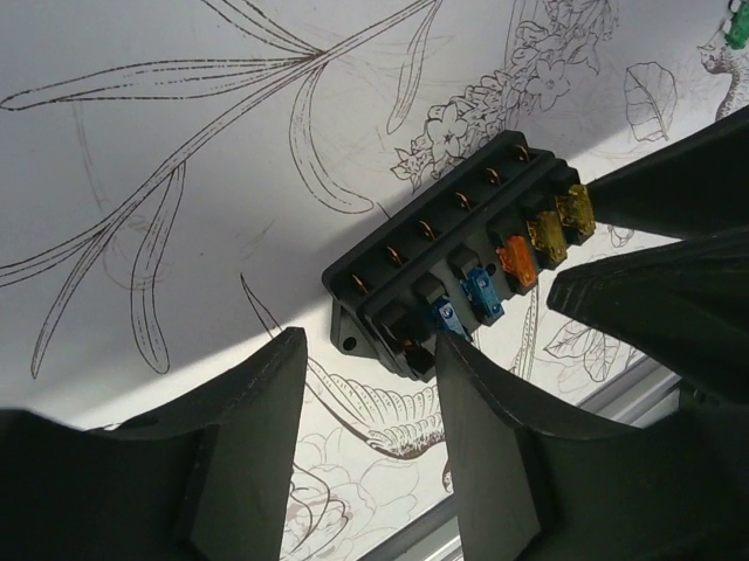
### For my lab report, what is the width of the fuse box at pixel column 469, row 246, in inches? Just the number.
2.0

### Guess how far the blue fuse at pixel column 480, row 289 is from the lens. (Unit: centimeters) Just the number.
15.8

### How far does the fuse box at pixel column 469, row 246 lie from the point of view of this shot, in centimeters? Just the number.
15.7

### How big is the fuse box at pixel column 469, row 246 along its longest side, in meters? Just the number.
0.105

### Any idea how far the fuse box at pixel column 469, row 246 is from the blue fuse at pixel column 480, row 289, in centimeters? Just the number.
1.5

